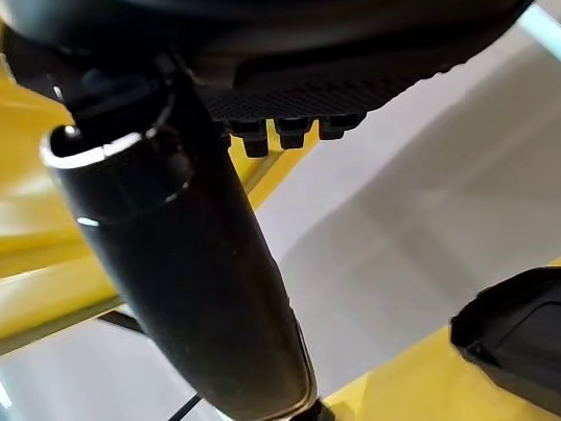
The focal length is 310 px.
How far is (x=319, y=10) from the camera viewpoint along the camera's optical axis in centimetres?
4.7

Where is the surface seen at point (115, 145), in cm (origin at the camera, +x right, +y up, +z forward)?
(-2.6, 1.0, 4.8)

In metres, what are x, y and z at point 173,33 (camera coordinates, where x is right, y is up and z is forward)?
(-0.016, 0.026, 0.047)

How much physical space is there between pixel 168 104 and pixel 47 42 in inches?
0.77

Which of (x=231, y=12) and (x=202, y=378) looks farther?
(x=202, y=378)

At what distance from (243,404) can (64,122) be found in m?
0.158

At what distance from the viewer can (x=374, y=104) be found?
66 mm

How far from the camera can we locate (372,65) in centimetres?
5.6

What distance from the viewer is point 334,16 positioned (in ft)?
0.157

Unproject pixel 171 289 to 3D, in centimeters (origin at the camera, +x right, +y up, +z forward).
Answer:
(-2.1, -1.5, 5.8)

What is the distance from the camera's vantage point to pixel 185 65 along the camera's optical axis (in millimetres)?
50

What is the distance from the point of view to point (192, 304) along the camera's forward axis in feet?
0.197

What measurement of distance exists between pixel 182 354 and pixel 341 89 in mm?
64

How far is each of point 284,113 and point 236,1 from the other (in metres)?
0.025

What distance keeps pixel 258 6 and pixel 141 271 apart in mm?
46

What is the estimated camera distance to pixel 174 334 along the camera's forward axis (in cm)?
6.4

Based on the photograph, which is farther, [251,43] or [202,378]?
[202,378]

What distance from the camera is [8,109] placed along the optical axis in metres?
0.142

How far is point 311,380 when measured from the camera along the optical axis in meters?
0.085
